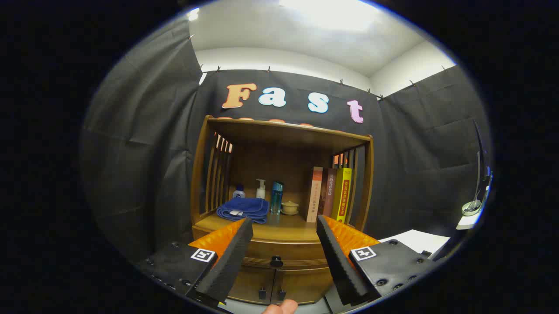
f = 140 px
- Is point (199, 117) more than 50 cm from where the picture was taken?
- yes
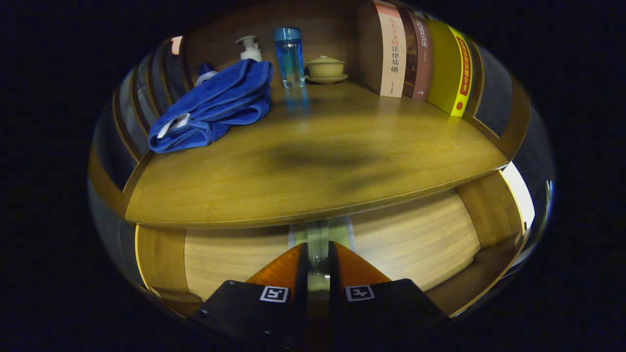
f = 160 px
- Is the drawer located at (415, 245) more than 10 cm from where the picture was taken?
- yes
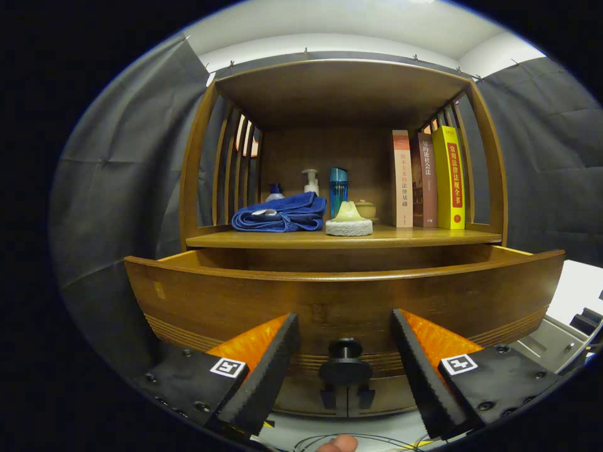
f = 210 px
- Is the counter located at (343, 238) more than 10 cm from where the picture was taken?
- yes
